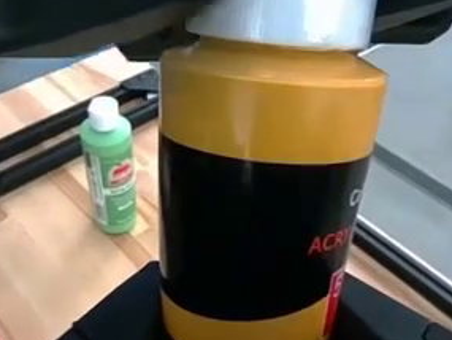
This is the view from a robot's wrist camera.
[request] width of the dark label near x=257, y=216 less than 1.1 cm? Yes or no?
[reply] No
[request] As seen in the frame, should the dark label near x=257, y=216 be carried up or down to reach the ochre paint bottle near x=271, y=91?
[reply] Up
